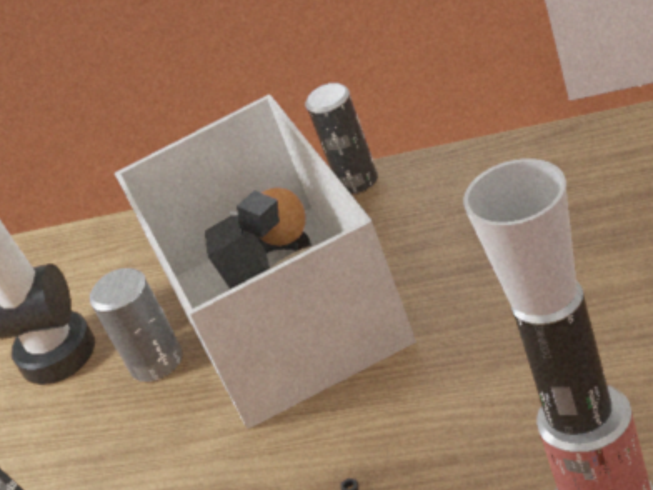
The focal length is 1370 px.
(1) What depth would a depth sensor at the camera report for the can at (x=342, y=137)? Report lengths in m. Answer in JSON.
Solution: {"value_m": 1.62}
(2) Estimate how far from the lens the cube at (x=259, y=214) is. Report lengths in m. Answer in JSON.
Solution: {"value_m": 1.49}
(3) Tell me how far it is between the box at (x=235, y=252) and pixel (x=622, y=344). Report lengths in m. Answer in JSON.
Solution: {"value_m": 0.42}
